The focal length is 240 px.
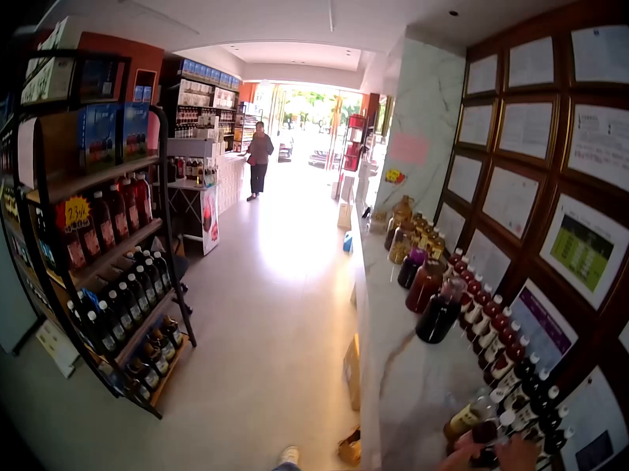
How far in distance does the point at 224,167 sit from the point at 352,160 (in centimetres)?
221.0

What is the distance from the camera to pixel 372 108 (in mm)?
3714

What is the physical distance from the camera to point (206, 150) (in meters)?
2.06

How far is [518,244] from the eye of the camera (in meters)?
0.79

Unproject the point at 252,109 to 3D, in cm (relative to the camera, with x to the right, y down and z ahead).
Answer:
(-142.9, -279.1, 477.2)

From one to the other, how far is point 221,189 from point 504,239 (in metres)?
3.47

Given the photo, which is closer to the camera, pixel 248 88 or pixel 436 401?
pixel 436 401

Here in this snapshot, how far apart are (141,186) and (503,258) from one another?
172.8 centimetres

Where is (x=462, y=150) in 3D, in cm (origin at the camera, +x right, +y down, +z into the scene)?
(96.9, -55.7, 131.4)

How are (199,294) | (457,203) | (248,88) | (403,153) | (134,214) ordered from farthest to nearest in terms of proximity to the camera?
(248,88), (199,294), (403,153), (457,203), (134,214)

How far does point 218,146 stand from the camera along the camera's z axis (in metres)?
2.96

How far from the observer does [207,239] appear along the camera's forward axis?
2468 mm

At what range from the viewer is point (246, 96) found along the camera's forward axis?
14.262ft

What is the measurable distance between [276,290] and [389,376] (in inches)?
62.00

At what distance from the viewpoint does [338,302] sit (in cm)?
226.5

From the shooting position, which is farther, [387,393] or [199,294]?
[199,294]

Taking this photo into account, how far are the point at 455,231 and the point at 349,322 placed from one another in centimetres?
133.9

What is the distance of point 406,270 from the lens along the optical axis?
1.16 metres

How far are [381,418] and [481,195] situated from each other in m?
1.21

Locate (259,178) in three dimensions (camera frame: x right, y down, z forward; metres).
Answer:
(-1.003, -1.014, 4.203)

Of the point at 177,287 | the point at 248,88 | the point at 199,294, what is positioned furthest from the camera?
the point at 248,88

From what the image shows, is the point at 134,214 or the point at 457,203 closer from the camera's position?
the point at 134,214

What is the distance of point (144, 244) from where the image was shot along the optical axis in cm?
144.9
